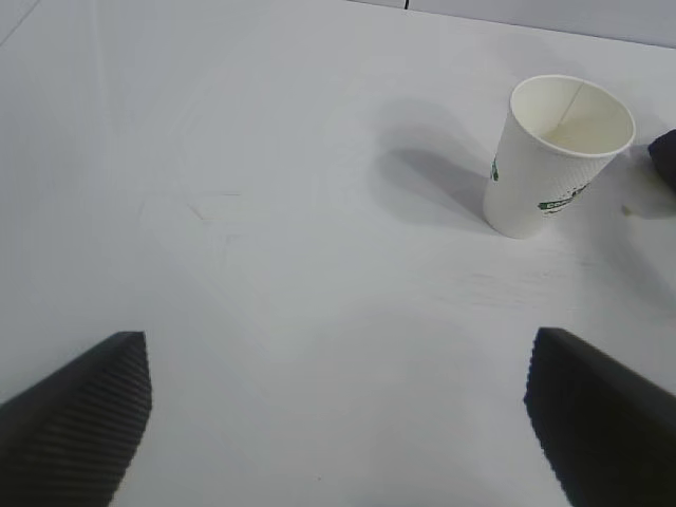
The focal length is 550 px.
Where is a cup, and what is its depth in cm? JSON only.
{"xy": [551, 157], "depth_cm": 38.2}
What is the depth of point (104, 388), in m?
0.101
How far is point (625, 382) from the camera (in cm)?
9.5
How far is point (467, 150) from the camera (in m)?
0.546
